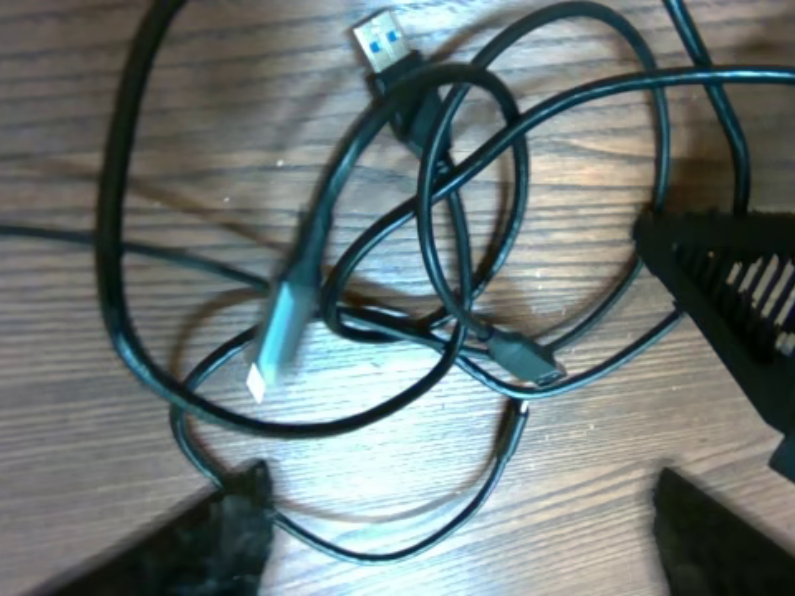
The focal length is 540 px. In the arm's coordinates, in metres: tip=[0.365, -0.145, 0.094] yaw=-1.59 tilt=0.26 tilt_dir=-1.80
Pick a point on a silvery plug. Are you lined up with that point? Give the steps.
Silvery plug: at (279, 331)
Going straight down, the gripper lands at: (392, 256)
Error right in the image: about -0.038 m
Error up in the image: about -0.014 m
Image right, in the arm's axes = (cos(yaw), sin(yaw)) = (cos(-1.59), sin(-1.59)) = (-0.019, -1.000)
Image up, in the arm's axes = (-sin(yaw), cos(yaw)) = (1.000, -0.019)
Move = error right * image right + error up * image up = -0.038 * (-0.019, -1.000) + (-0.014) * (1.000, -0.019) = (-0.013, 0.038) m
Target = tip + move = (0.365, -0.145) + (-0.013, 0.038) = (0.352, -0.107) m
Distance to move = sqrt((-0.013)^2 + 0.038^2) = 0.040 m
Lined up (within 0.02 m)? 0.040 >= 0.02, so no
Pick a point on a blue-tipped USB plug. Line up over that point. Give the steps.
Blue-tipped USB plug: at (381, 38)
Going straight down, the gripper lands at: (392, 256)
Error right in the image: about 0.001 m
Error up in the image: about 0.066 m
Image right, in the arm's axes = (cos(yaw), sin(yaw)) = (cos(-1.59), sin(-1.59)) = (-0.019, -1.000)
Image up, in the arm's axes = (-sin(yaw), cos(yaw)) = (1.000, -0.019)
Move = error right * image right + error up * image up = 0.001 * (-0.019, -1.000) + 0.066 * (1.000, -0.019) = (0.066, -0.002) m
Target = tip + move = (0.365, -0.145) + (0.066, -0.002) = (0.431, -0.147) m
Distance to move = sqrt(0.066^2 + (-0.002)^2) = 0.066 m
Lined up before moving (within 0.02 m)? 0.066 >= 0.02, so no
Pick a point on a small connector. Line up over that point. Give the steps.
Small connector: at (529, 358)
Going straight down, the gripper lands at: (392, 256)
Error right in the image: about 0.045 m
Error up in the image: about -0.038 m
Image right, in the arm's axes = (cos(yaw), sin(yaw)) = (cos(-1.59), sin(-1.59)) = (-0.019, -1.000)
Image up, in the arm's axes = (-sin(yaw), cos(yaw)) = (1.000, -0.019)
Move = error right * image right + error up * image up = 0.045 * (-0.019, -1.000) + (-0.038) * (1.000, -0.019) = (-0.039, -0.044) m
Target = tip + move = (0.365, -0.145) + (-0.039, -0.044) = (0.326, -0.189) m
Distance to move = sqrt((-0.039)^2 + (-0.044)^2) = 0.059 m
Lined up before moving (within 0.02 m)? 0.059 >= 0.02, so no
